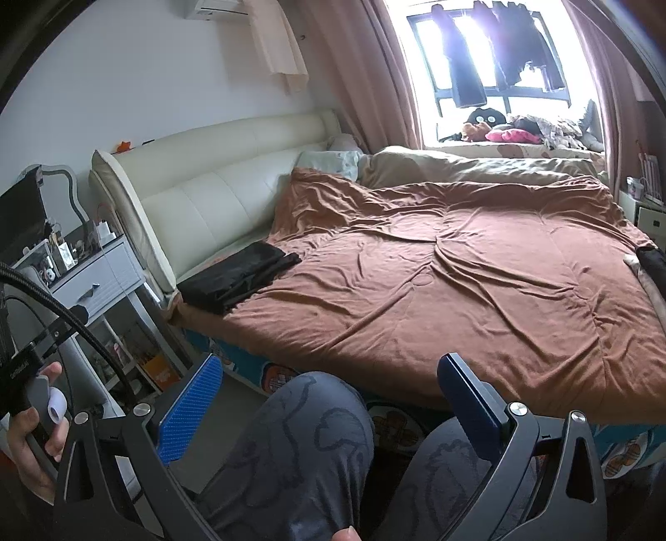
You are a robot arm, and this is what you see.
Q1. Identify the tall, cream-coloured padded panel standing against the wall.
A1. It is the headboard of a bed.

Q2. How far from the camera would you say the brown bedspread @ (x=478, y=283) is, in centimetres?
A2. 42.7 centimetres

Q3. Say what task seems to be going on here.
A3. Tidying a bedroom, perhaps folding clothes

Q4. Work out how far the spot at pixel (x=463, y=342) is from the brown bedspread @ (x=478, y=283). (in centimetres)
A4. 15.7 centimetres

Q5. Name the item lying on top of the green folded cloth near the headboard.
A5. The folded cloth there is black, not green.

